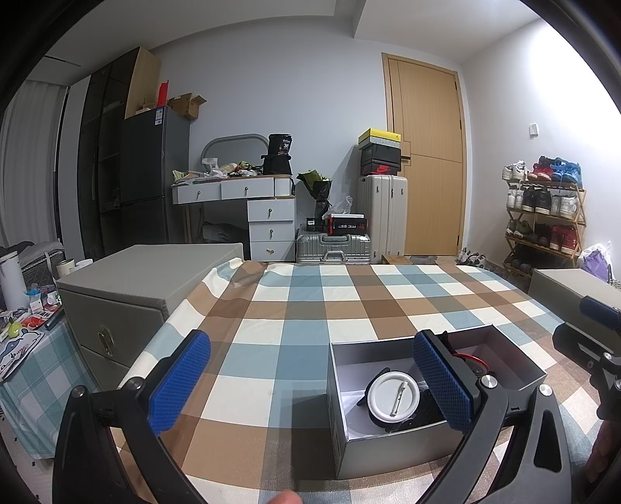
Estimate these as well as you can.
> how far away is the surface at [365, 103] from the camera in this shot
That's 1.809 meters.
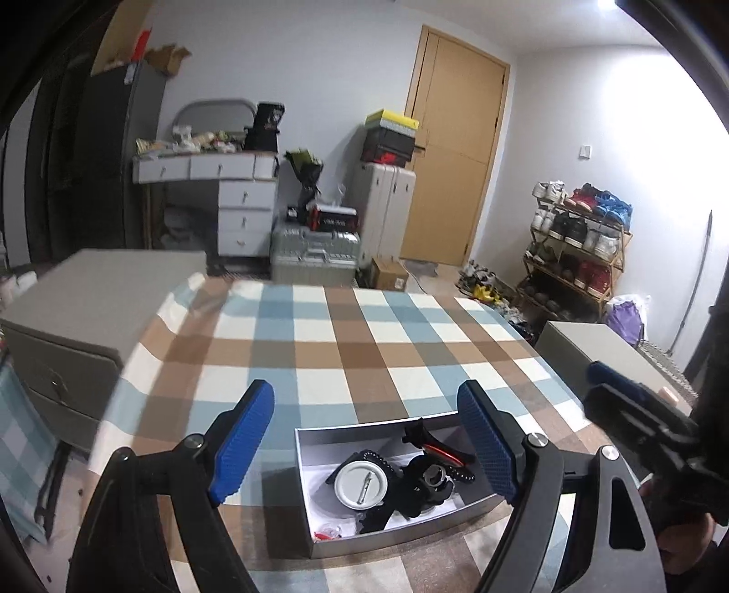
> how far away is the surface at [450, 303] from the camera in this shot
That's 0.646 meters.
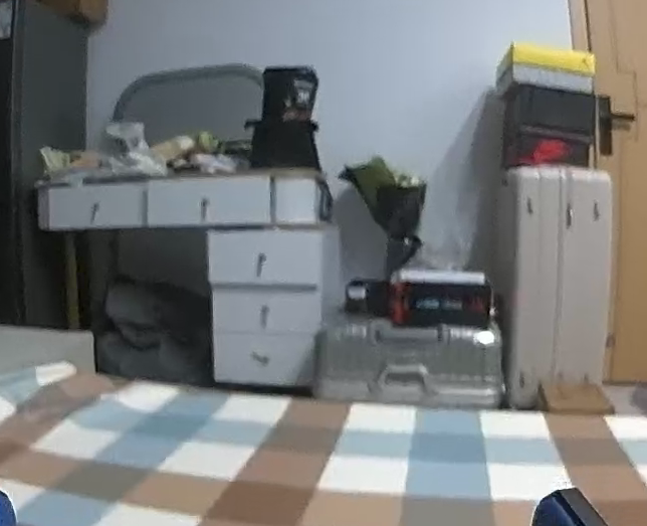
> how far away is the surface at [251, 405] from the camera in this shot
That's 0.618 meters.
